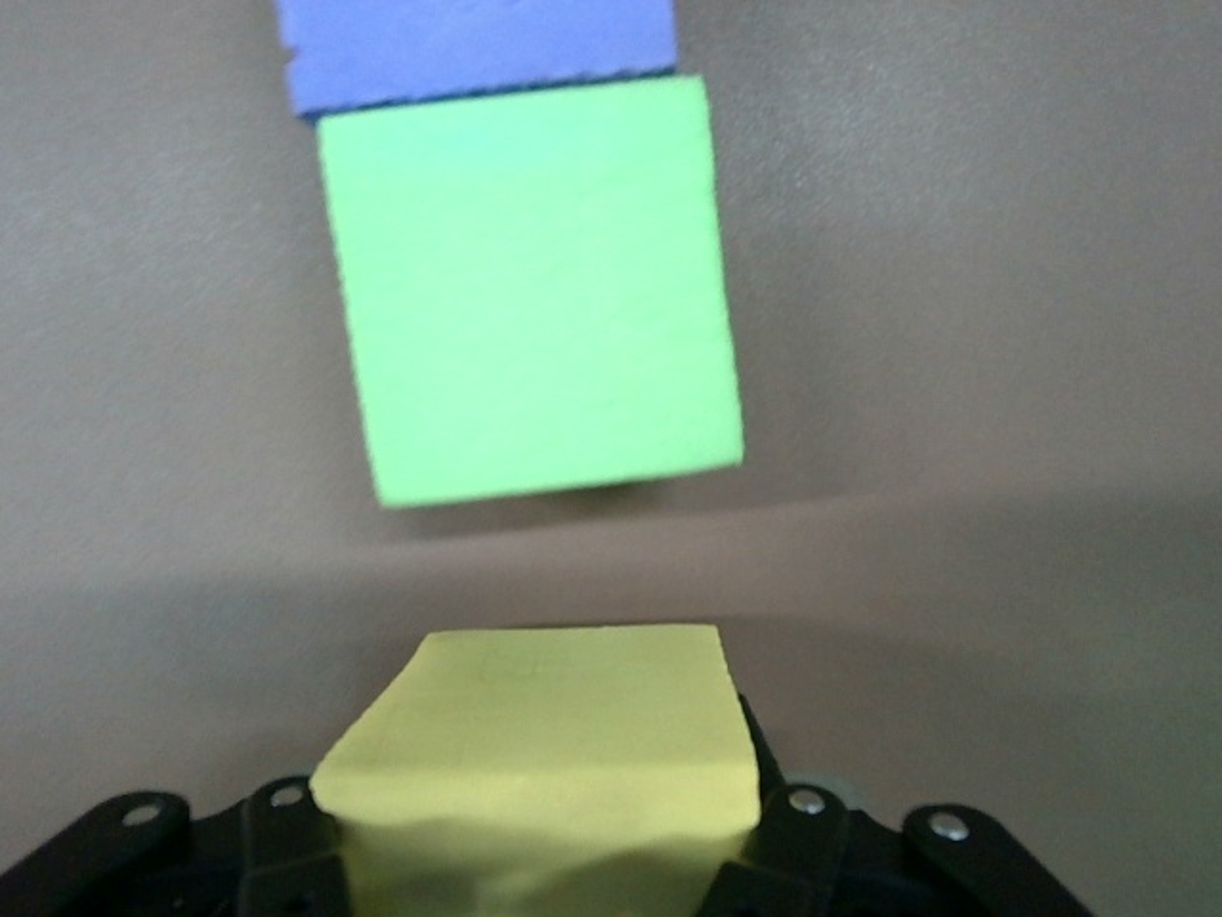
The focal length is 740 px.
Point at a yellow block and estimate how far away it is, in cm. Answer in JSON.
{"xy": [537, 772], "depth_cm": 10.5}
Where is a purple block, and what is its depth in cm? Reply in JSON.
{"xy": [367, 52], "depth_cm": 12.2}
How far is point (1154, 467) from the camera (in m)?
0.17
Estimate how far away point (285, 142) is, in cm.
16.4
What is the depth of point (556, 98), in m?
0.12
